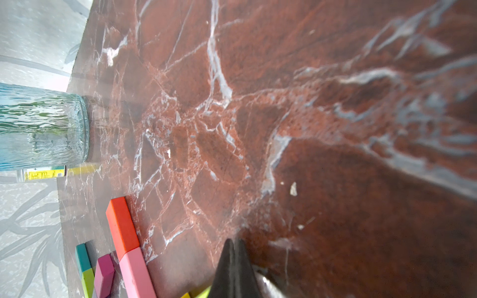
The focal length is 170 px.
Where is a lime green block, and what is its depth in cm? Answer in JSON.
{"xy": [88, 275], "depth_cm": 32.1}
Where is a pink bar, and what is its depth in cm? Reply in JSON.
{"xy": [138, 283], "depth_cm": 16.3}
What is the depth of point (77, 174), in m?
0.38
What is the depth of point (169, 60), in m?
0.13
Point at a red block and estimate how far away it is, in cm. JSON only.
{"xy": [121, 226], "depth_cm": 18.5}
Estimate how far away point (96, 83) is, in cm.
25.3
